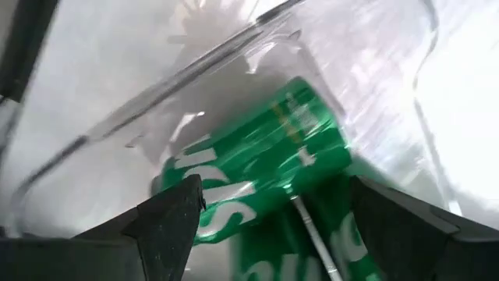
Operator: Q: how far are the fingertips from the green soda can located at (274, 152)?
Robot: It's 1.2 in.
